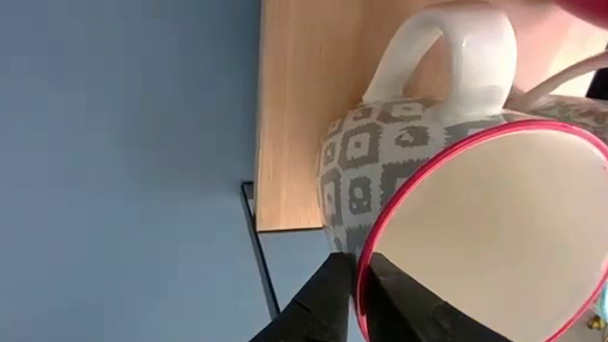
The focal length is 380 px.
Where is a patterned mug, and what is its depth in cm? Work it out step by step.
Position in the image: (478, 212)
Edge pixels: (367, 89), (558, 334)
Size in pixels = sqrt((558 - 367)^2 + (334 - 89)^2) = 311 px
Physical size ≈ 10.5 cm
Distance = focal length * physical size / size in pixels = 380 * 10.5 / 311 = 12.8 cm
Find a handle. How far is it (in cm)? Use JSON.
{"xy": [473, 24], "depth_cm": 9.6}
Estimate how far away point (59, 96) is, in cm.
17.8
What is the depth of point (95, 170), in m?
0.198
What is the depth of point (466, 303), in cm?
12.9
